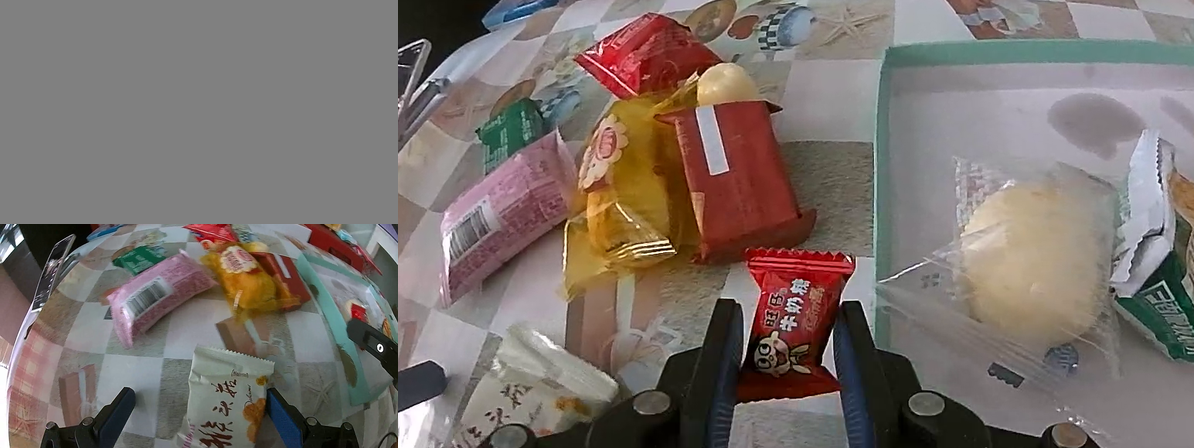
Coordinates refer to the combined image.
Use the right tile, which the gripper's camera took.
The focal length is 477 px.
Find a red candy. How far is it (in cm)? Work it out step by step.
Location: (792, 324)
Opposite edges: (791, 399), (800, 250)
Size in the image = √((800 - 791)² + (399 - 250)²) = 149 px
Real size ≈ 3.8 cm
Depth = focal length × real size / size in the image = 477 × 3.8 / 149 = 12.2 cm
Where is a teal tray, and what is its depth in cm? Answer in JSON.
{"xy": [884, 138], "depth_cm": 20.2}
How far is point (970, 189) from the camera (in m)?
0.183
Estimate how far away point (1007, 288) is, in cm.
12.8
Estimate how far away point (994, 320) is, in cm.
13.6
